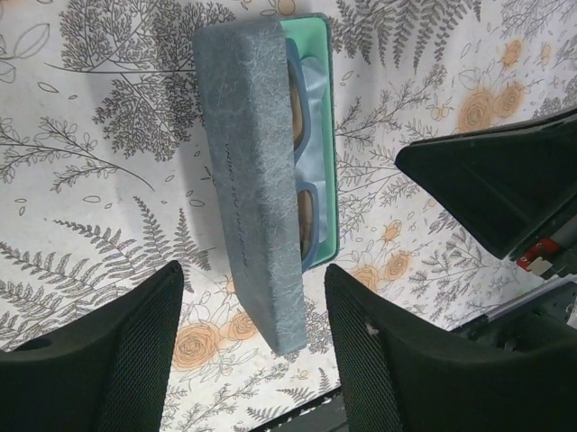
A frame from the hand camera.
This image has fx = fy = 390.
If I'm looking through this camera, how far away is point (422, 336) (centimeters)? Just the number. 8.1
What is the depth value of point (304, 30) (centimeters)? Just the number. 21.7
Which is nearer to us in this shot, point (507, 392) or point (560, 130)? point (507, 392)
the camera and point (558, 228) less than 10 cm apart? no
